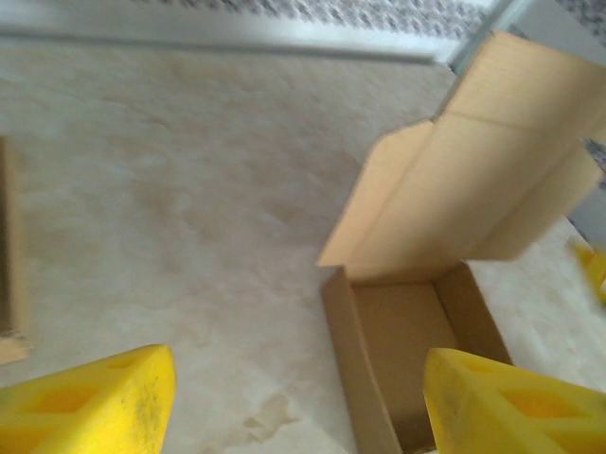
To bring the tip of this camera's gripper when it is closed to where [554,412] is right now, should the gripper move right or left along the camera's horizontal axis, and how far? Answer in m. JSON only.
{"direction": "right", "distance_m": 0.047}

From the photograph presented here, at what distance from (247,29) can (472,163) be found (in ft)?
1.31

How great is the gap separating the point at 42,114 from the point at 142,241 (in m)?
0.16

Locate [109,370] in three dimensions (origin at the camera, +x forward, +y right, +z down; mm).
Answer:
(77, -39, 29)

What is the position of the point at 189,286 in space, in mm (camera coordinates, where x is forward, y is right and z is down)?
(319, -92, 48)

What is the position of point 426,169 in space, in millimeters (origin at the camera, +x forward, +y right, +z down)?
(258, 90, -42)

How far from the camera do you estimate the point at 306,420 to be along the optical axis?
298 millimetres

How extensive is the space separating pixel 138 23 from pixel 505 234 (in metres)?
0.48

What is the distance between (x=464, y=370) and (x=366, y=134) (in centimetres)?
47.7

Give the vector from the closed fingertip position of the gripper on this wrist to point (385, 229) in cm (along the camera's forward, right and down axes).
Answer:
(20.7, 7.1, -3.5)

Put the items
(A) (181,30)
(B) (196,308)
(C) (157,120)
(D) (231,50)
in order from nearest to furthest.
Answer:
(B) (196,308)
(C) (157,120)
(A) (181,30)
(D) (231,50)

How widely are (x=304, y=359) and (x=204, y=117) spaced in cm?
28.5

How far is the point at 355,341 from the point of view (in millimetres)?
305

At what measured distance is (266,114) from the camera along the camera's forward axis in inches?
18.31

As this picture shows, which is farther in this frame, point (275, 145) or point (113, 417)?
point (275, 145)

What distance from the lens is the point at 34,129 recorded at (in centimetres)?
34.0

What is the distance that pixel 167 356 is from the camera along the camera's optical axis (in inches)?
3.54

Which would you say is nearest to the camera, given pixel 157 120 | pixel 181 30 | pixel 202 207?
pixel 202 207

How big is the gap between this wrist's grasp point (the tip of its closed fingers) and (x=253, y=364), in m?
0.23

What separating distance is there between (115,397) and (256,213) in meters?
0.32

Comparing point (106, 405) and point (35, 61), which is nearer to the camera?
point (106, 405)

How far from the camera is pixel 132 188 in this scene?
0.34 meters

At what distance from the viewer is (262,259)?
358 mm

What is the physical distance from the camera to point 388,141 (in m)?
0.22

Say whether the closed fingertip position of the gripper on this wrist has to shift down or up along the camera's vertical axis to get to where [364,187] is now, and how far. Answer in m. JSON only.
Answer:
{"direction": "up", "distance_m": 0.062}

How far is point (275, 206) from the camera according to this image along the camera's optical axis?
39.6cm

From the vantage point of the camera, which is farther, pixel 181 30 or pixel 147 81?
pixel 181 30
